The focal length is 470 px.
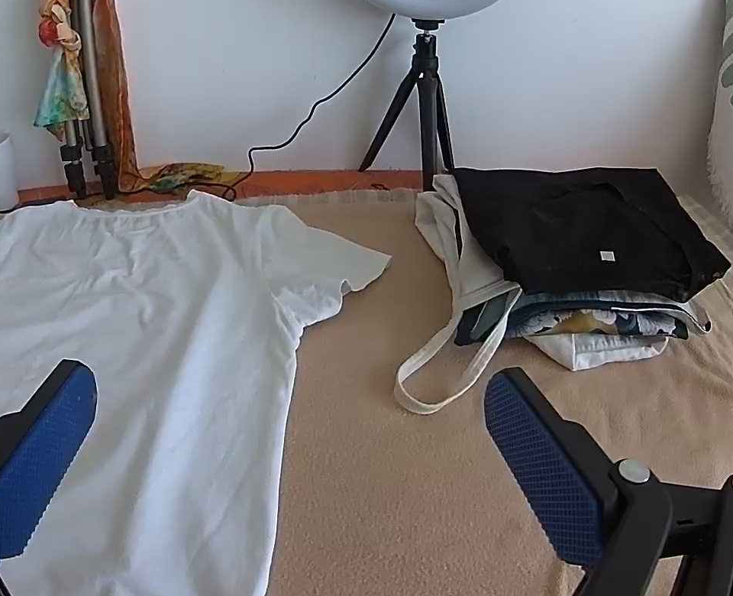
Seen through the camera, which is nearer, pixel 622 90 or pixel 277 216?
pixel 277 216

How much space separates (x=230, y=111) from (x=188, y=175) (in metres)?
0.100

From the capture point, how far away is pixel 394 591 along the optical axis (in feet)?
0.709

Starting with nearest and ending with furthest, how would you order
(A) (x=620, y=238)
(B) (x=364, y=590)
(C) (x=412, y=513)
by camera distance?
(B) (x=364, y=590) → (C) (x=412, y=513) → (A) (x=620, y=238)

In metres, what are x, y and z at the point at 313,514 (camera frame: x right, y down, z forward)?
(-0.026, 0.126, 0.249)

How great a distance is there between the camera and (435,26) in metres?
0.461

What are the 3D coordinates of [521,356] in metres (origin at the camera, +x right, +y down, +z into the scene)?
(0.120, 0.047, 0.348)

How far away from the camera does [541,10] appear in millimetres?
511

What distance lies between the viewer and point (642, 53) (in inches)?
22.00

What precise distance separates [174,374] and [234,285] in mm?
112

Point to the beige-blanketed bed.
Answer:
(407,501)

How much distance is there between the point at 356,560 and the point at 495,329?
0.181 metres

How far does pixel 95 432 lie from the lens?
26.4 cm

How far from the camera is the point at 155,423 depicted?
0.907ft

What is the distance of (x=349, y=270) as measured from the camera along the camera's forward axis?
0.419m

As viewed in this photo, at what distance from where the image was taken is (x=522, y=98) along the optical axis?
588 millimetres

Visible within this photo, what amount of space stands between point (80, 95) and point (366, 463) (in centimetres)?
49.8

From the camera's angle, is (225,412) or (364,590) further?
(225,412)
